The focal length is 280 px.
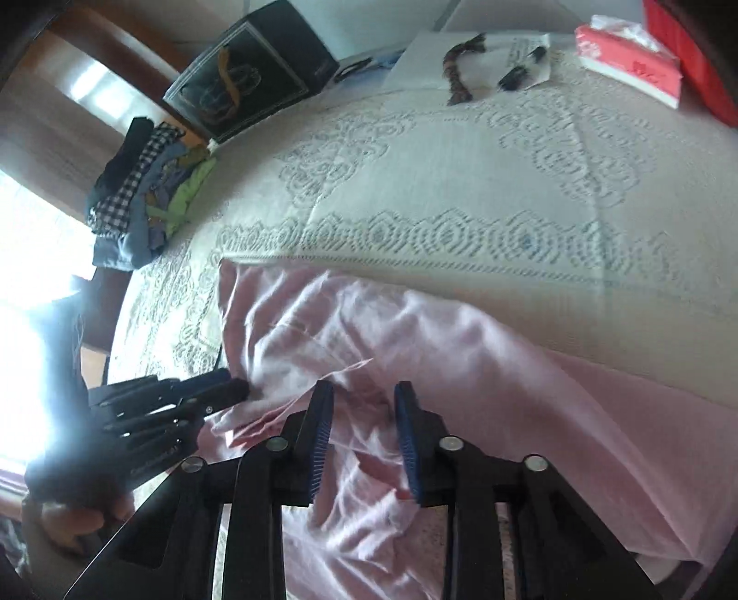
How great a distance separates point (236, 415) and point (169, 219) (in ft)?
1.28

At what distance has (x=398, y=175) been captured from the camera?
0.20m

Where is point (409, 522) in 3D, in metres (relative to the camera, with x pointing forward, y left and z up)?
(0.111, -0.022, -0.103)

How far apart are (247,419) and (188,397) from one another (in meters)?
0.05

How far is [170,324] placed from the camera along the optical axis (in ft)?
0.99

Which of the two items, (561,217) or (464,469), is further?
(561,217)

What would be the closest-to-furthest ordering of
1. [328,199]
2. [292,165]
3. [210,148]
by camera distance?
[328,199] → [292,165] → [210,148]

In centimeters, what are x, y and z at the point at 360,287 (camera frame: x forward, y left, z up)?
(16.7, 0.2, 1.5)

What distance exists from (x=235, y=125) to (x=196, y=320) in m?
0.35

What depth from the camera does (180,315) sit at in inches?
11.54

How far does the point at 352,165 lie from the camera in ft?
0.74

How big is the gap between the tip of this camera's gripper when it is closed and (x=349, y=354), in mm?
32

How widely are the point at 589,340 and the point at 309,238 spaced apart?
0.20m

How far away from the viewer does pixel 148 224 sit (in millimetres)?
355

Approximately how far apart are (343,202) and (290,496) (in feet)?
0.67

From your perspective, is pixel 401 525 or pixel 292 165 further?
pixel 292 165

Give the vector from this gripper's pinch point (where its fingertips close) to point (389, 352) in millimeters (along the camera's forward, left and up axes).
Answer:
(18, -12, 16)

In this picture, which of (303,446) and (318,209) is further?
(318,209)

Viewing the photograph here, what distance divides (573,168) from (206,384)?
29.8 cm

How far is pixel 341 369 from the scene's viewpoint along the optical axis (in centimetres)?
15.6

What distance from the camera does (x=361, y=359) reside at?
15.2 centimetres

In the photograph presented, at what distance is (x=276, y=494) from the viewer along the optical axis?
0.06 metres

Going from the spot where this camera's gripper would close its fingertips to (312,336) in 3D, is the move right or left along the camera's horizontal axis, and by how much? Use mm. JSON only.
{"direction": "left", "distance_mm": 33}

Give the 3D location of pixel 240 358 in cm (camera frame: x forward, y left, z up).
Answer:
(20.0, 9.5, -3.5)

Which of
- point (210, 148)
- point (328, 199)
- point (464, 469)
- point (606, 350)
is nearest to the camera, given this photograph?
point (464, 469)

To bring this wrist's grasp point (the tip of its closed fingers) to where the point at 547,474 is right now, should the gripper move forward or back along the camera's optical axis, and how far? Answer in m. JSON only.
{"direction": "back", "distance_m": 0.070}

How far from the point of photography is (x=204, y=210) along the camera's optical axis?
1.185 feet
